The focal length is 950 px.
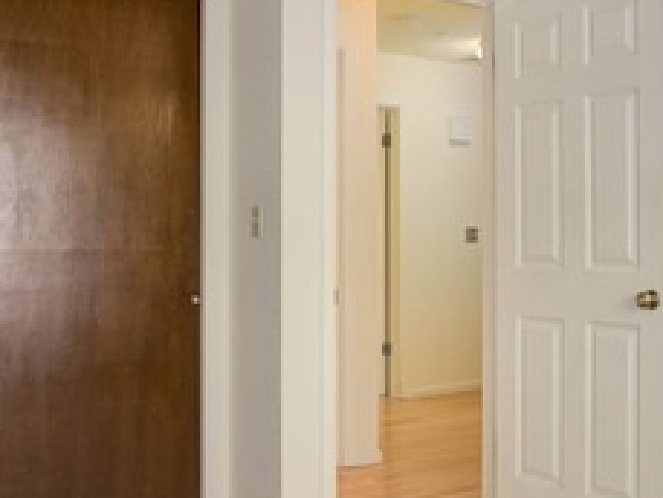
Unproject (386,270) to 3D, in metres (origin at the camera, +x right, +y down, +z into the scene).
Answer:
(0.40, 0.15, 6.76)

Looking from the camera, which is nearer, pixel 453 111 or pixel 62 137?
pixel 62 137

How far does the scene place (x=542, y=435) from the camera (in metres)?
3.47

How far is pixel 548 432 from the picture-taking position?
11.3 ft

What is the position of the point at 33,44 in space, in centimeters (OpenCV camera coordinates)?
(-98, -67, 313)

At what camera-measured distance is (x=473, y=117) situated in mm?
7163

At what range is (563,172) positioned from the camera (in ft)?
11.0

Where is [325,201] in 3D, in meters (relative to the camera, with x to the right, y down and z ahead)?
(-0.02, -0.17, 3.27)

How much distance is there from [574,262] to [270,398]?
1.16 meters

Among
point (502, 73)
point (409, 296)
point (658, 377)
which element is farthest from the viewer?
point (409, 296)

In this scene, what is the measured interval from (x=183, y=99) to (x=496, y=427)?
172cm

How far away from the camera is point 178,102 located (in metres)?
3.40

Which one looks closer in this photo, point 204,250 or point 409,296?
point 204,250

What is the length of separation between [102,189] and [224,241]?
490 millimetres

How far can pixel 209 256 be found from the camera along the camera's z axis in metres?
3.47

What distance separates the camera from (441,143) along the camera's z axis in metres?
6.98

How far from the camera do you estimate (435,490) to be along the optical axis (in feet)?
14.0

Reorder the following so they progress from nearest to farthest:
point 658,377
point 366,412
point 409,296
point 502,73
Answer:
point 658,377 < point 502,73 < point 366,412 < point 409,296

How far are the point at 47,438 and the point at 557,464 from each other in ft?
5.81

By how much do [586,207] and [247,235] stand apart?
3.92 ft

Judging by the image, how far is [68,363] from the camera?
3.21 metres

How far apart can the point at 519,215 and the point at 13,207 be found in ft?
5.88

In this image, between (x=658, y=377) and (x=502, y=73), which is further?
(x=502, y=73)
